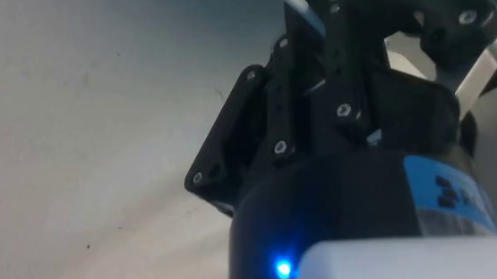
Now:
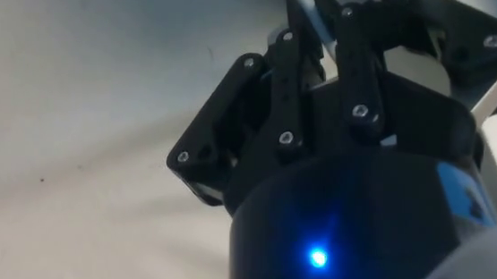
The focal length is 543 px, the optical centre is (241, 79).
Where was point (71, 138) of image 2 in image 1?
[104, 204]
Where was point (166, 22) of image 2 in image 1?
[167, 78]
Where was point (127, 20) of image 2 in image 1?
[129, 85]
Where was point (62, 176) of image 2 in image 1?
[105, 239]
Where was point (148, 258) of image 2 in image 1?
out of view
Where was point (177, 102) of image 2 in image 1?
[198, 148]
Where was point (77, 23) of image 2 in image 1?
[83, 101]
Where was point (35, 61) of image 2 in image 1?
[53, 144]
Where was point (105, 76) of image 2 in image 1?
[122, 141]
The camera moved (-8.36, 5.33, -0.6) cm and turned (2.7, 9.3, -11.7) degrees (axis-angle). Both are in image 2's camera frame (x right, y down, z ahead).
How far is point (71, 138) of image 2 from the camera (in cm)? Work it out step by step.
Same point in image 1: (104, 204)
Lens distortion: small
Without the rotation = (104, 204) rotated by (-2.7, -9.3, 11.7) degrees = (-24, 197)
Parallax in x = -24 − 71 = -95 px
Pixels from centre = -24 − 241 = -265 px
Depth = (focal length × move right − pixels from centre × move ahead) ÷ parallax = (543 × (-8.36) − (-265) × (-0.6)) ÷ (-95) = (-4539.48 − 159) ÷ (-95) = -4698.48 ÷ (-95) = 49.5 cm
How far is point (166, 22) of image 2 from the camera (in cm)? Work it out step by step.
Same point in image 1: (167, 78)
Lens distortion: small
Without the rotation = (167, 78) rotated by (-2.7, -9.3, 11.7) degrees = (74, 79)
Parallax in x = 74 − 166 = -92 px
Pixels from centre = 74 − 241 = -167 px
Depth = (focal length × move right − pixels from centre × move ahead) ÷ parallax = (543 × (-8.36) − (-167) × (-0.6)) ÷ (-92) = (-4539.48 − 100.2) ÷ (-92) = -4639.68 ÷ (-92) = 50.4 cm
